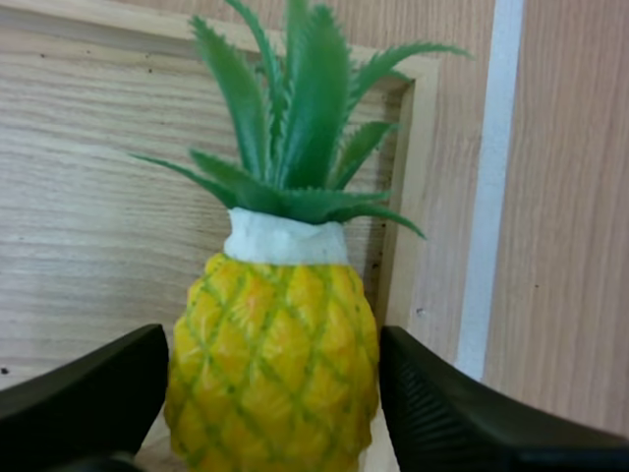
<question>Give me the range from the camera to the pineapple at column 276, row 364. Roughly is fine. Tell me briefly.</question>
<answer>It's 8 cm away.</answer>
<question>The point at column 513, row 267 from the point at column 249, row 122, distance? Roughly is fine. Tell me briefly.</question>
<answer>Close to 12 cm.</answer>
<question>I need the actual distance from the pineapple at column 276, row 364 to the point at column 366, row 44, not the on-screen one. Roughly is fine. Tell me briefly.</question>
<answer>My estimate is 13 cm.</answer>
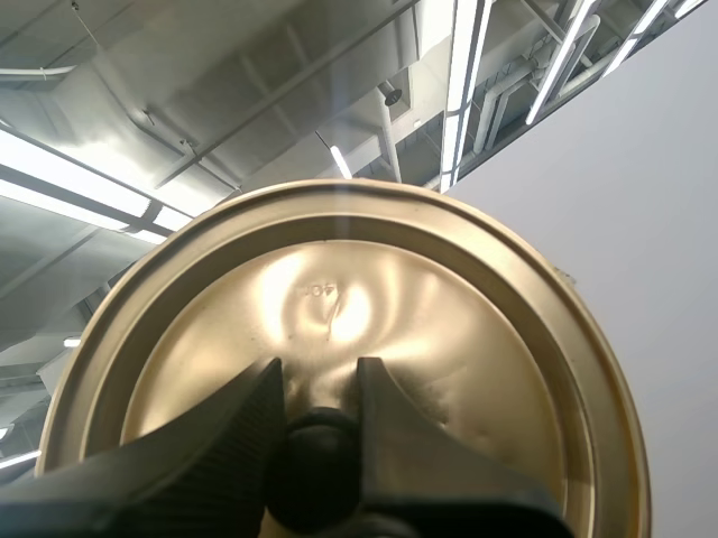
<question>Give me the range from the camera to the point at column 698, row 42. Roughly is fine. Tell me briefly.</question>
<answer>It's 40 cm away.</answer>
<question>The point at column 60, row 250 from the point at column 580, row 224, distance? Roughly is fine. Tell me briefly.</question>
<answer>Close to 225 cm.</answer>
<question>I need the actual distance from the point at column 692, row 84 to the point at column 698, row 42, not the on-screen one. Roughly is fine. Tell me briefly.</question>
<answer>My estimate is 4 cm.</answer>
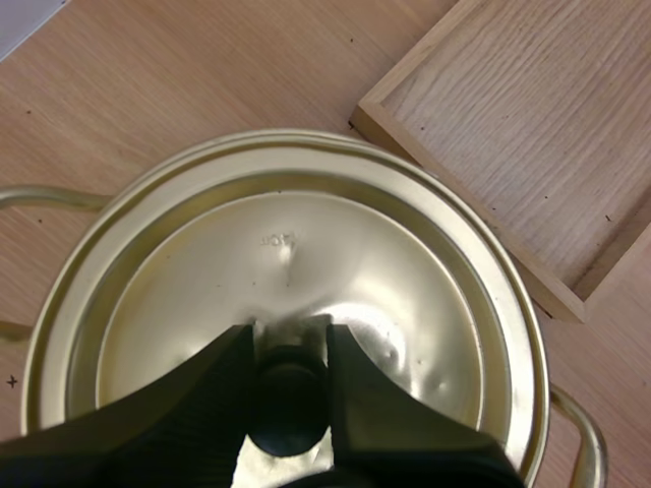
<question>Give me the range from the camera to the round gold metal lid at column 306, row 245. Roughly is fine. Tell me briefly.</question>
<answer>It's 14 cm away.</answer>
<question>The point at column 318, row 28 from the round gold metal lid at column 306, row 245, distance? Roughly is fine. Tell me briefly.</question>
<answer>Close to 14 cm.</answer>
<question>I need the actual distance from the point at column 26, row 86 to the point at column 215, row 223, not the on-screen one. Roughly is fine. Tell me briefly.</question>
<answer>My estimate is 15 cm.</answer>
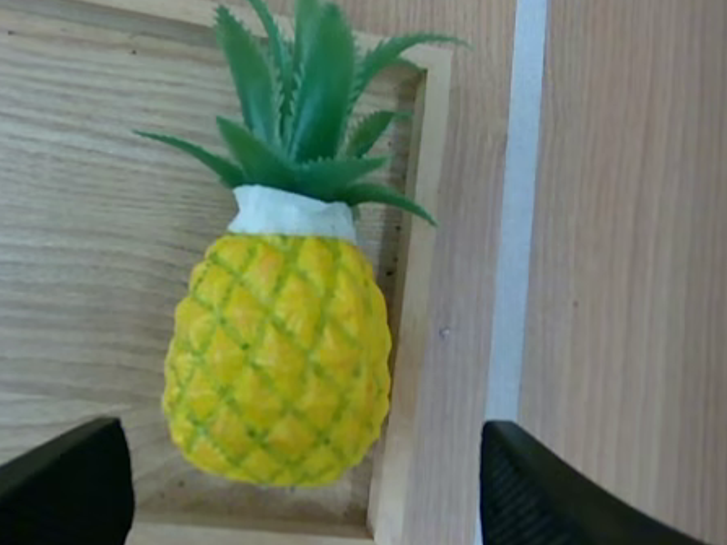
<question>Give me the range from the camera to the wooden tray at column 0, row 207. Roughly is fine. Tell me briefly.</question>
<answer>It's 19 cm away.</answer>
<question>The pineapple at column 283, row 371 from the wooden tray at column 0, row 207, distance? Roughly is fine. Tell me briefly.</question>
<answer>Close to 11 cm.</answer>
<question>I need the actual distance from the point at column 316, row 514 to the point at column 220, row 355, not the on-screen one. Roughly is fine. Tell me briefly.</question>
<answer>My estimate is 8 cm.</answer>
